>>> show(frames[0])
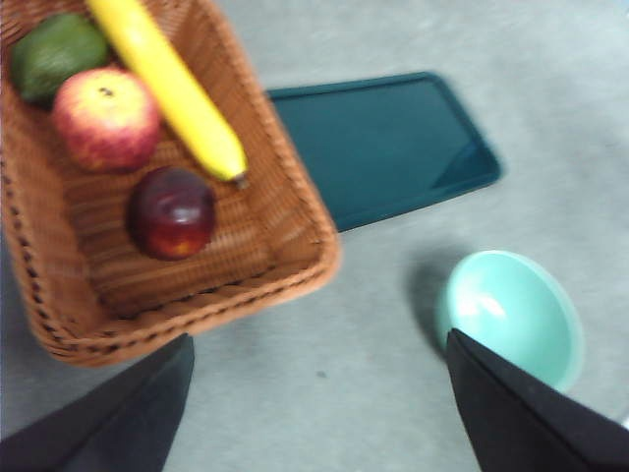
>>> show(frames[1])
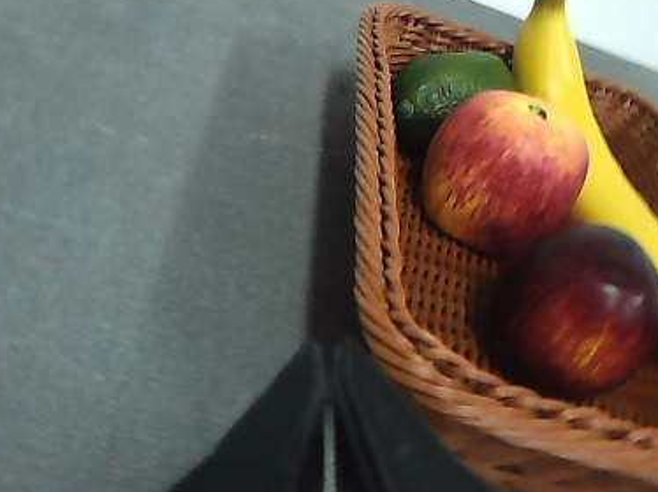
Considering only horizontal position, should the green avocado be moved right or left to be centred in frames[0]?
right
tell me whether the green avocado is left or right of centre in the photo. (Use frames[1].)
right
